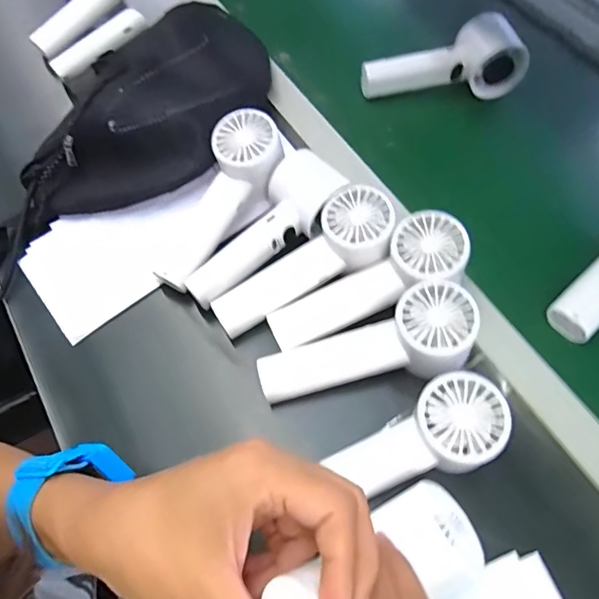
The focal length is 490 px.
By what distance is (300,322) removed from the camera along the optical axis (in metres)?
0.373

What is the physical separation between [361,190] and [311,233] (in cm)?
5.3

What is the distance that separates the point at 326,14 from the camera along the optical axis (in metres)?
0.822

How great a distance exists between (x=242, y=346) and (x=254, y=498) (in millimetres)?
223

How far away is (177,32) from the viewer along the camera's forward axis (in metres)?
0.472

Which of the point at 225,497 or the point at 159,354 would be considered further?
the point at 159,354

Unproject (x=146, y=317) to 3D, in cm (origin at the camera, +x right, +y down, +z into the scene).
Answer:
(-12.7, 1.5, 40.7)

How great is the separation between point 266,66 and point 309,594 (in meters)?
0.472

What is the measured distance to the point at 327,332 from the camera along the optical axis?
0.366 metres

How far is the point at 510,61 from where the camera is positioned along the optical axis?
479mm

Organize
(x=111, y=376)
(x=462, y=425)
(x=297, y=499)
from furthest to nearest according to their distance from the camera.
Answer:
(x=111, y=376), (x=462, y=425), (x=297, y=499)

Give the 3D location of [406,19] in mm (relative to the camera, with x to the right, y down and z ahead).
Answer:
(165, -435, 772)

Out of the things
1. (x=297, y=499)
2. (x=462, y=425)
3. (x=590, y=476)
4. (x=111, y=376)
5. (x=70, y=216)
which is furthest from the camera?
(x=70, y=216)

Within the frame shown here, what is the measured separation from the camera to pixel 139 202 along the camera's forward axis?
0.442 meters

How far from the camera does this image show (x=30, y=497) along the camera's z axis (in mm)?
220

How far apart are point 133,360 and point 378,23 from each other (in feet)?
2.223

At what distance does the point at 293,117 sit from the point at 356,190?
0.173 meters

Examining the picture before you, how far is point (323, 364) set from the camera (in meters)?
0.354

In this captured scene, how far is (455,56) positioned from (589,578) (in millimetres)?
446

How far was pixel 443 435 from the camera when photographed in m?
0.298

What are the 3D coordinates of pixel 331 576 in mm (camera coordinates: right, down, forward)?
(12, 101, 179)

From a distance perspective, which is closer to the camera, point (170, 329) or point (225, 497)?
point (225, 497)

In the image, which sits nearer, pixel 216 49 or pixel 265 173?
pixel 265 173
